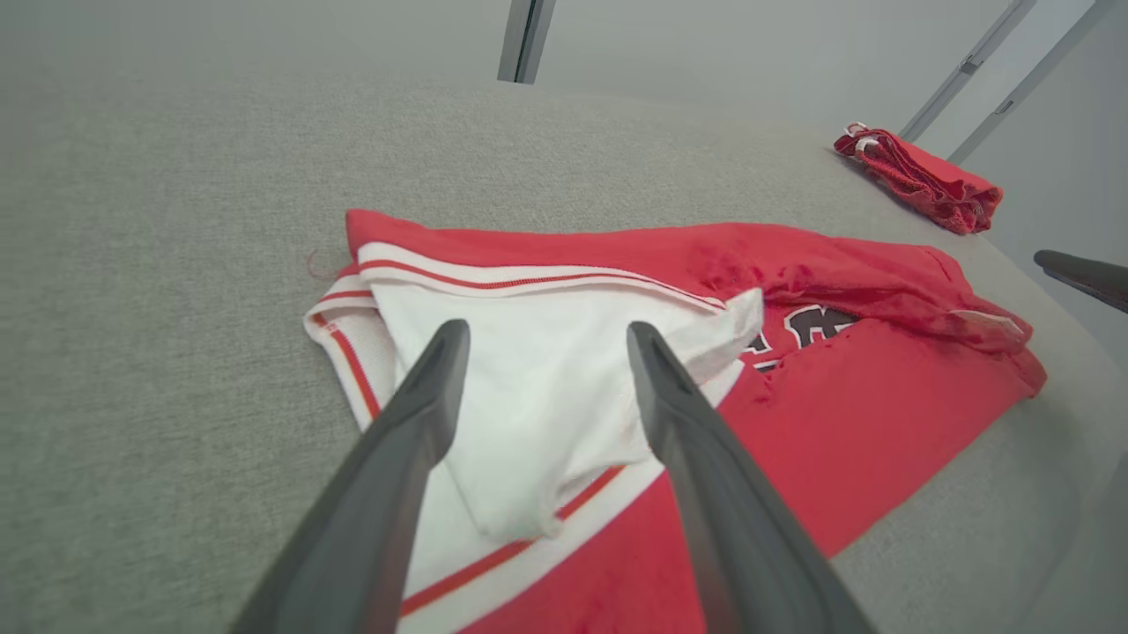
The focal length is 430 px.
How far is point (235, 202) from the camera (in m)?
0.191
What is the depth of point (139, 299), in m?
0.149
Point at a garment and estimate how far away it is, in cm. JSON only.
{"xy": [941, 190], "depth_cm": 42.9}
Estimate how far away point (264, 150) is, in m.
0.223
